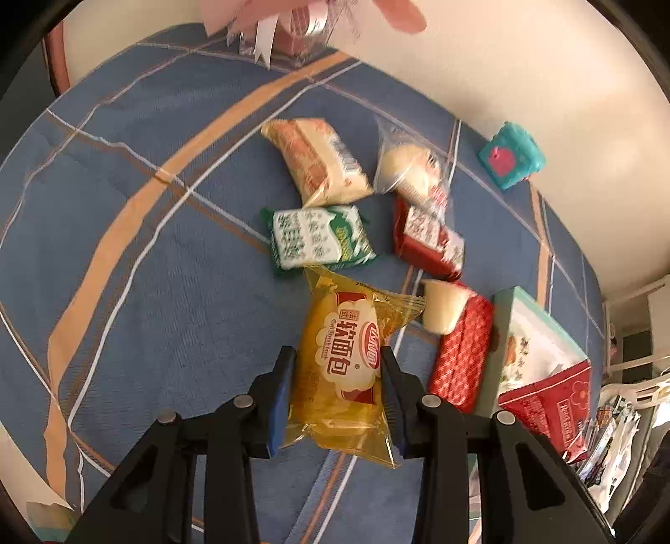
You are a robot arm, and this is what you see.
Can you tell how far pixel 359,238 is from the camera (millimeters)? Just the number.
173

Find a beige packet. Give the pixel, then the depth in millimeters. Answer 'none' if you can't see it.
318,161, 168 millimetres

Roughly how far is the red patterned flat packet at 461,359 from pixel 534,147 in the actual scene (millimeters)? Just the number. Answer 'none' if you can't see it.
329

The yellow bread packet is how far from the camera (millimeters)? Just the number. Answer 'none' if you can't see it.
101

Tell me if pixel 329,207 is beyond 400 millimetres from the camera. True or false?
False.

